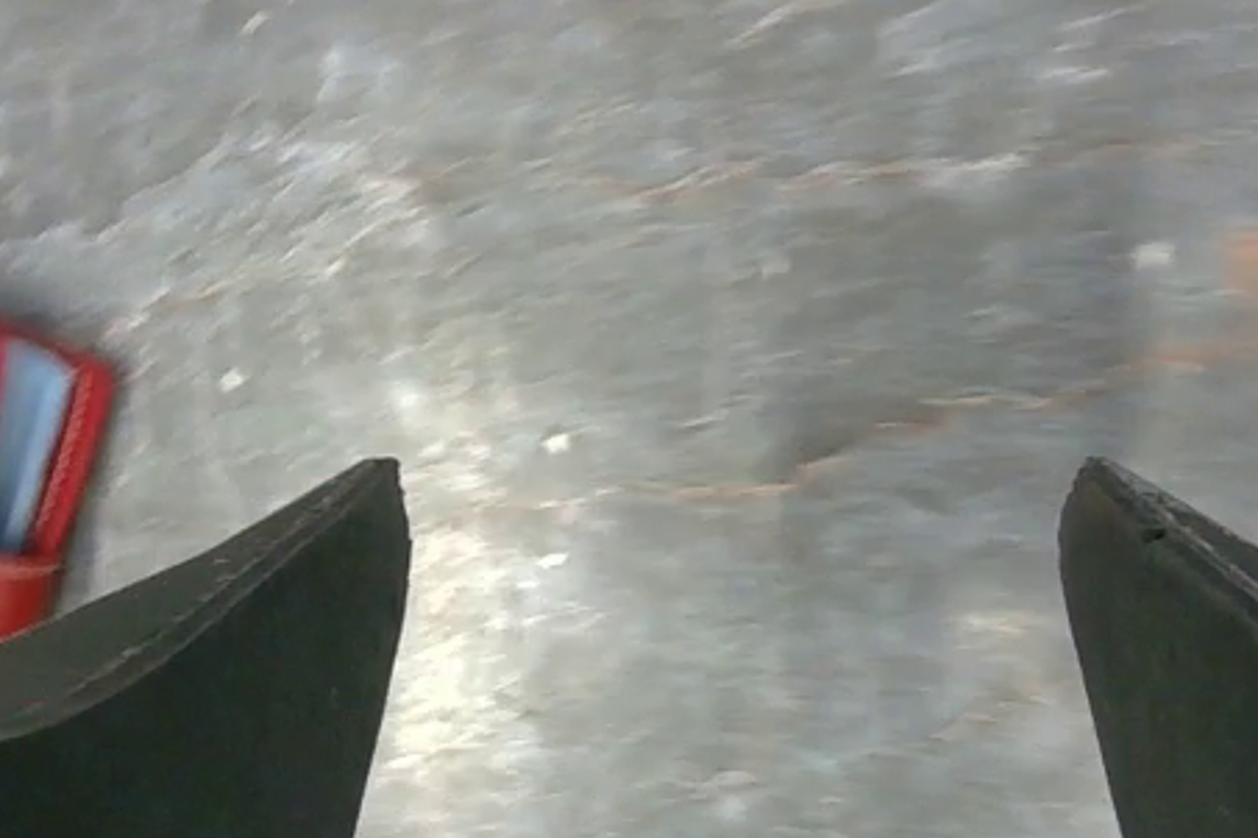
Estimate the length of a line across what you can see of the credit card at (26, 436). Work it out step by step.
Real size ≈ 4.3 cm
Endpoints: (6, 553), (42, 350)
Size in pixels = √((42 − 6)² + (553 − 350)²) = 206 px
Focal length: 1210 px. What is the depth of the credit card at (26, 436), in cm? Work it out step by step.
Depth = focal length × real size ÷ size in pixels = 1210 × 4.3 ÷ 206 = 25.3 cm
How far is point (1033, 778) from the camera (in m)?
0.24
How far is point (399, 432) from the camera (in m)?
0.25
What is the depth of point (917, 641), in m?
0.24
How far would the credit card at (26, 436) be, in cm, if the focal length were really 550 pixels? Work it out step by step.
Depth = focal length × real size ÷ size in pixels = 550 × 4.3 ÷ 206 = 11.5 cm
